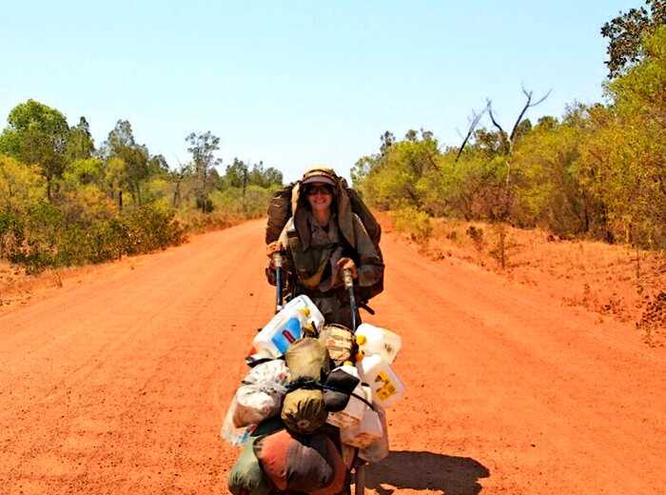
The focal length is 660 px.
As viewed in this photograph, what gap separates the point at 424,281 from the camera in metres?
15.2

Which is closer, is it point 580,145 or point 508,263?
point 508,263

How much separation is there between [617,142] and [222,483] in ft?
36.9

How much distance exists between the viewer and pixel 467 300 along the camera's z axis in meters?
12.7

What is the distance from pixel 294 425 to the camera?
10.00 ft

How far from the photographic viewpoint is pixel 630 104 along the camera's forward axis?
13.0 m

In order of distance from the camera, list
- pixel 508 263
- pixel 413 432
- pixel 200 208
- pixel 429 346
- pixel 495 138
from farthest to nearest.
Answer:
pixel 200 208, pixel 495 138, pixel 508 263, pixel 429 346, pixel 413 432

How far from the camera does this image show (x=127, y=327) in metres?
9.60

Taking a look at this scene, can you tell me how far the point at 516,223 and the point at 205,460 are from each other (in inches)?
1085

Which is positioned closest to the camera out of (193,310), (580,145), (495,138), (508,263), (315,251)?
(315,251)

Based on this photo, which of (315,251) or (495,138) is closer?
(315,251)

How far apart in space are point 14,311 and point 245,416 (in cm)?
1002

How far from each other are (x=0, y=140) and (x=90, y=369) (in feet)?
191

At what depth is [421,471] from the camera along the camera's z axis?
4988 millimetres

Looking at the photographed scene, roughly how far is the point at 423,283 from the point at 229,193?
6607 cm

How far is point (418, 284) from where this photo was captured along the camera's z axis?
1478cm

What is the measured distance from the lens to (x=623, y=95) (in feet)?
44.2

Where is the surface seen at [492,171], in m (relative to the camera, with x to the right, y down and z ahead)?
(8.46, -4.01, 35.00)

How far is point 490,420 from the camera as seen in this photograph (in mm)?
6129

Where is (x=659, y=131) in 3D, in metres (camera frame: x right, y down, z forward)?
(5.88, -2.08, 11.88)

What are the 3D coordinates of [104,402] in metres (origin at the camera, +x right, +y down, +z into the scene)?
(-2.22, 1.50, 6.39)

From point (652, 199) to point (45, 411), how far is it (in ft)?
35.3

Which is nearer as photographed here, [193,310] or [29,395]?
[29,395]
